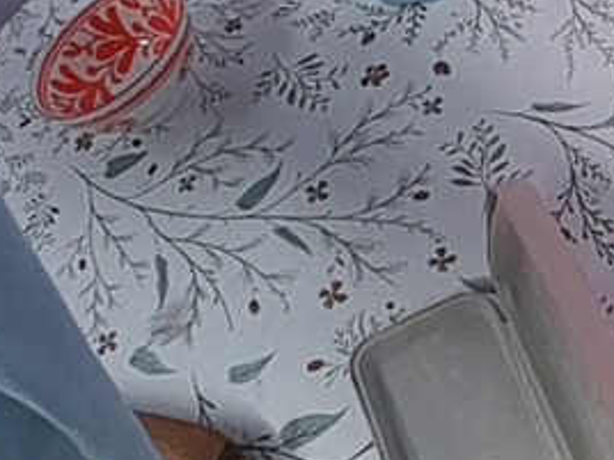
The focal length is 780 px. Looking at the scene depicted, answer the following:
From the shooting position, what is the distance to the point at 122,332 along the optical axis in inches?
16.23

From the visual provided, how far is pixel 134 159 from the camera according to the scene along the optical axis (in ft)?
1.586

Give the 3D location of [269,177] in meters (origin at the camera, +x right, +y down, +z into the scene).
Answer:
(-0.021, -0.029, 0.426)

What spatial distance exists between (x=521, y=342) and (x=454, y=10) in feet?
0.701

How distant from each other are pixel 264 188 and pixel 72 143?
0.174 m

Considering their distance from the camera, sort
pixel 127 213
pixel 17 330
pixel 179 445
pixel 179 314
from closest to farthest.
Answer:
pixel 17 330 < pixel 179 445 < pixel 179 314 < pixel 127 213

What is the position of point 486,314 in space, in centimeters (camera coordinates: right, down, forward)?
(7.5, 3.5, 32.1)

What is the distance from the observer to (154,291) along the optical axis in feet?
1.372

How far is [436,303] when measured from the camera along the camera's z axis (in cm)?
34.6

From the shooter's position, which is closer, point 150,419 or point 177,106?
point 150,419

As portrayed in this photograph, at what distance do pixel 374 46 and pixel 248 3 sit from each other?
117mm

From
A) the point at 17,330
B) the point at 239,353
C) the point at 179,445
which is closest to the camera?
the point at 17,330

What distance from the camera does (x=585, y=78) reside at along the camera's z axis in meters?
0.373

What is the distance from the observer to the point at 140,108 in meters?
0.439

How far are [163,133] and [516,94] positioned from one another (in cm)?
21.9

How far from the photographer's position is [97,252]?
0.453 m

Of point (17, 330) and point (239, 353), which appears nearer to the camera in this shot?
point (17, 330)

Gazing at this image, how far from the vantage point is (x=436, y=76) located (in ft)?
1.360

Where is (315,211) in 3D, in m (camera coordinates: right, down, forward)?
(0.004, -0.009, 0.400)

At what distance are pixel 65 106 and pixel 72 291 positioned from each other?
0.395 feet

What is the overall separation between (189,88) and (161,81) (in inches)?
2.45

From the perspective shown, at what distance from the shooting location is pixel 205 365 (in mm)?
380
